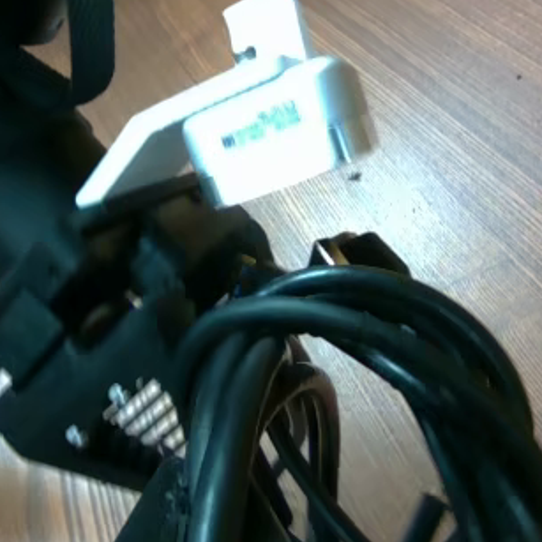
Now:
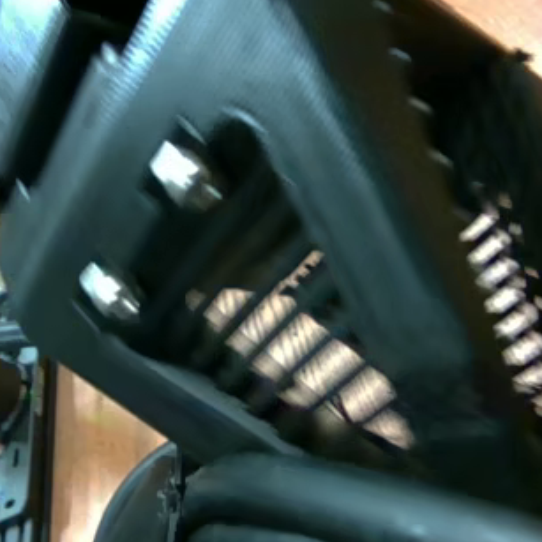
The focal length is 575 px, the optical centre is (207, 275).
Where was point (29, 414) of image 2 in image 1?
out of view
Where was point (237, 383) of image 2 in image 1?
moved
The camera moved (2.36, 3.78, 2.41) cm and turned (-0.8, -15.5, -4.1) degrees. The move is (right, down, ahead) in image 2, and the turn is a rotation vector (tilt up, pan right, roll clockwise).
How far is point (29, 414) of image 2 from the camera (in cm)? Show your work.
Match in image 1: out of view, so can't triangulate
Depth by eye ≈ 45.2 cm
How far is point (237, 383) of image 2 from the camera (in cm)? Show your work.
Match in image 1: it moved, so can't triangulate
Depth by eye ≈ 7.5 cm
